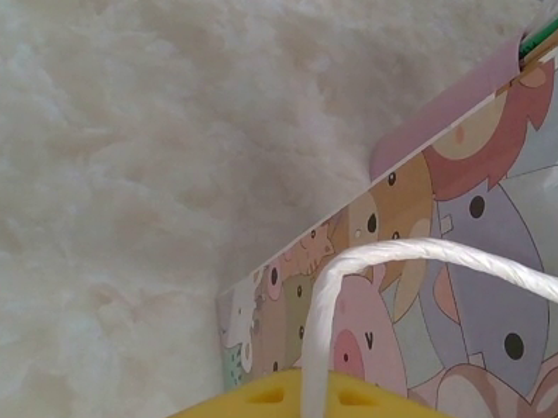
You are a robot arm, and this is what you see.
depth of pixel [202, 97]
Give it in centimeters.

Roughly 40.1 cm.

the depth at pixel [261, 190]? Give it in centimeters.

Roughly 39.4 cm.

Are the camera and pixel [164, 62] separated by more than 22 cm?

Yep.

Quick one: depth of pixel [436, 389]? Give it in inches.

Roughly 6.0 in.

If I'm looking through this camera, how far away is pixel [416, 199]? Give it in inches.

Roughly 6.8 in.

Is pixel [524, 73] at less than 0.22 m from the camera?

Yep.

